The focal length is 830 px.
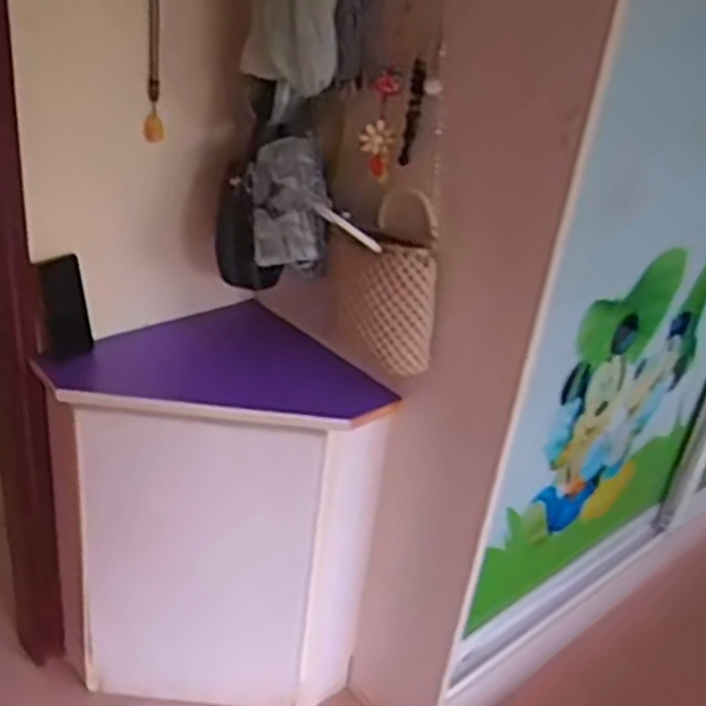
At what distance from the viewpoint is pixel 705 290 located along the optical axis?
1514mm

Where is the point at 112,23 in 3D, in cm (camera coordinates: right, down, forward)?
(-33.6, -46.1, 114.7)

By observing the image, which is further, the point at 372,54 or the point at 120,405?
the point at 120,405

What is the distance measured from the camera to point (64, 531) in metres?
1.453

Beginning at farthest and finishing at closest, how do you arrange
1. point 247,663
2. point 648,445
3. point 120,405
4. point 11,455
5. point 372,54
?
point 648,445, point 247,663, point 11,455, point 120,405, point 372,54

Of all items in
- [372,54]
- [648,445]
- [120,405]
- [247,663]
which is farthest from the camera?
[648,445]

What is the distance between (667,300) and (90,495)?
997 millimetres

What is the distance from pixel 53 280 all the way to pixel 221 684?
32.44 inches

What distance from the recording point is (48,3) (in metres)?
1.131

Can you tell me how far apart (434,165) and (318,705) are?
1048 millimetres

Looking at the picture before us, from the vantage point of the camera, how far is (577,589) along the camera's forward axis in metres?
1.953

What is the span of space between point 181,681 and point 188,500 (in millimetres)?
414

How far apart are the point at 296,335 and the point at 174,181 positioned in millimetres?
331

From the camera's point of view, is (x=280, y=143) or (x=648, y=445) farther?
(x=648, y=445)

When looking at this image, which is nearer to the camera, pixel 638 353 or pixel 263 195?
pixel 263 195

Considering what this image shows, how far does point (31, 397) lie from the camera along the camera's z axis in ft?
4.344

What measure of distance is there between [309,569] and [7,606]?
0.685 metres

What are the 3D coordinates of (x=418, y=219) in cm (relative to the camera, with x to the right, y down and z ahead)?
(9.2, -18.7, 117.1)

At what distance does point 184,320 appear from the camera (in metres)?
1.400

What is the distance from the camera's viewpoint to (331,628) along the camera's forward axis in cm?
155.2

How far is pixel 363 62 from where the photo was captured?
1113mm

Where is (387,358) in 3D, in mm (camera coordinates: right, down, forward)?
(48, 7, 1176)

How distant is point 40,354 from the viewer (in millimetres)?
1262
